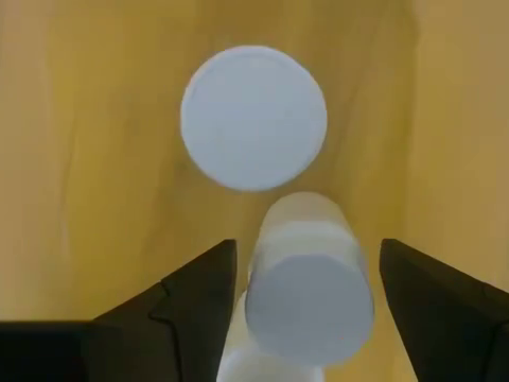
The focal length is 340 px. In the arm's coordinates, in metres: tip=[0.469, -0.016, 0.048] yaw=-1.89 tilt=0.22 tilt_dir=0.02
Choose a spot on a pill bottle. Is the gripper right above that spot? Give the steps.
Pill bottle: pixel (306, 289)
Going straight down, the gripper lands at: (311, 251)
Error right in the image ≈ -0.002 m
Error up in the image ≈ -0.005 m
Image right, in the arm's axes = (cos(yaw), sin(yaw)) = (cos(-1.89), sin(-1.89)) = (-0.314, -0.949)
Image up, in the arm's axes = (-sin(yaw), cos(yaw)) = (0.949, -0.314)
Move = error right × image right + error up × image up = -0.002 × (-0.314, -0.949) + (-0.005) × (0.949, -0.314) = (-0.004, 0.003) m
Goal = tip + move = (0.469, -0.016) + (-0.004, 0.003) = (0.465, -0.013) m
Distance to move = √((-0.004)² + 0.003²) = 0.005 m
Lined up (within 0.02 m)? 0.005 < 0.02, so yes
